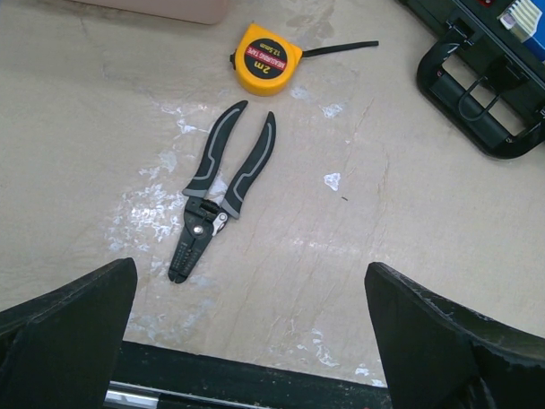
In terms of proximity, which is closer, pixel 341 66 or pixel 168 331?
pixel 168 331

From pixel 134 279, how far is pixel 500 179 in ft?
1.262

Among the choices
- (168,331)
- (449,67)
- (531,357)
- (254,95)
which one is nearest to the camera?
(531,357)

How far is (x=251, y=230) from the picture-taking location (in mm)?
359

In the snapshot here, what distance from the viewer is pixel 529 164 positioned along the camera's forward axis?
40.3cm

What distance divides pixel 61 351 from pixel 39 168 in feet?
0.989

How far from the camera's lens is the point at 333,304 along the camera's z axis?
361 millimetres

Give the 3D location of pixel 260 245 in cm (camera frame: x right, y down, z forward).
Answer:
(-1.1, 3.8, 35.9)

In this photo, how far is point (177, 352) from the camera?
34.1 cm

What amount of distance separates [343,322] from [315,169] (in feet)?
0.478

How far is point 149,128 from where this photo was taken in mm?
357

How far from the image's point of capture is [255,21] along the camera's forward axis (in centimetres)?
38.1

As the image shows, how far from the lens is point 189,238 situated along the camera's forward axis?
1.129 ft

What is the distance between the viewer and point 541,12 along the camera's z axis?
1.152 feet

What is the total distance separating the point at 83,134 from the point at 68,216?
7.5 cm

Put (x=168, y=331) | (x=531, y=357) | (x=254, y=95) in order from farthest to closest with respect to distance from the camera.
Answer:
1. (x=254, y=95)
2. (x=168, y=331)
3. (x=531, y=357)

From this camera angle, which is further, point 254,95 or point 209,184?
point 254,95

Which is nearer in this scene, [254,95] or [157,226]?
[157,226]

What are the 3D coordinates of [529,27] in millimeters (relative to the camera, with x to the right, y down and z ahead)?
(232, -160, 348)

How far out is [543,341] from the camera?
3.03 inches

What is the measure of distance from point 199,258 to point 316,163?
0.142 meters

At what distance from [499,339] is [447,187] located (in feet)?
1.121

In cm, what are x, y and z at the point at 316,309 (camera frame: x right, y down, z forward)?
(4.1, 9.8, 35.9)
